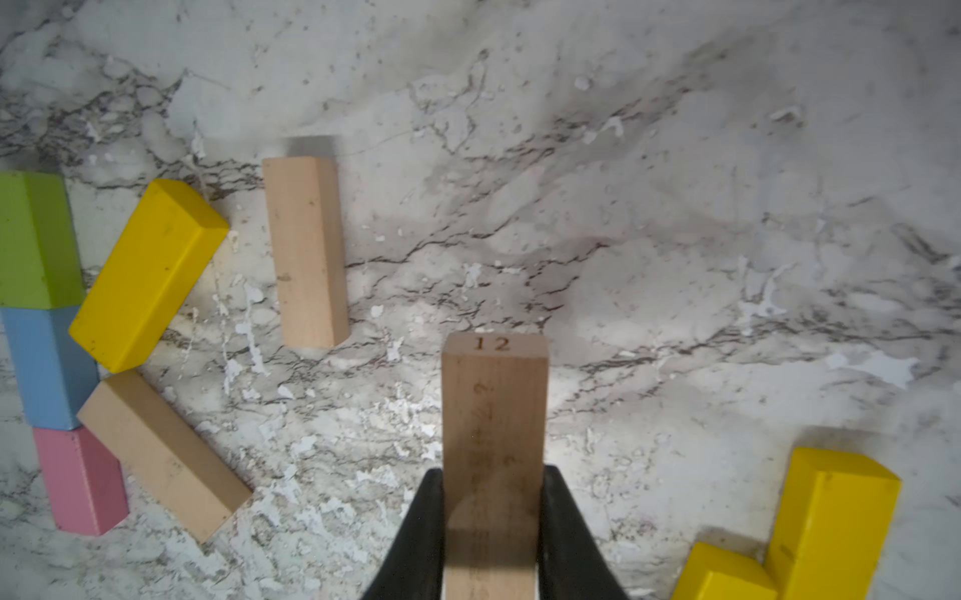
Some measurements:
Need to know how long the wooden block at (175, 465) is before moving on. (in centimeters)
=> ~8.9 centimeters
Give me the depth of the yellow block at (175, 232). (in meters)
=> ~0.146 meters
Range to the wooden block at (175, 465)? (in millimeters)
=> ~172 millimeters
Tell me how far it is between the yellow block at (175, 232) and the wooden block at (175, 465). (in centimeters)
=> ~11.2 centimeters
